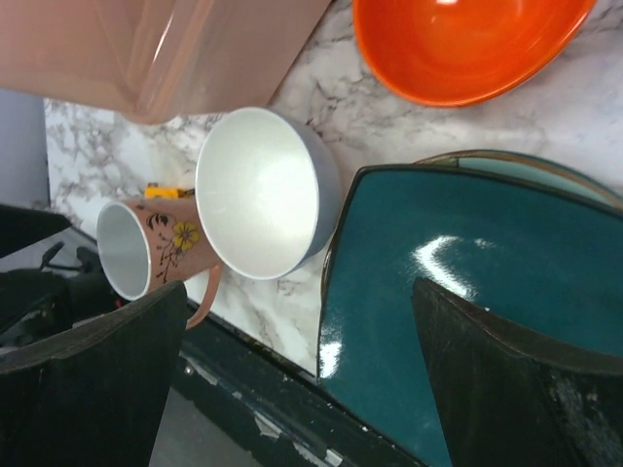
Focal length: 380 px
Q1. How much distance separates the camera from the white bowl seen at 267,182?
A1. 31.9cm

Q2. Can you see if the white bowl seen at 267,182 is left of the fingertips? Yes or no?
A2. yes

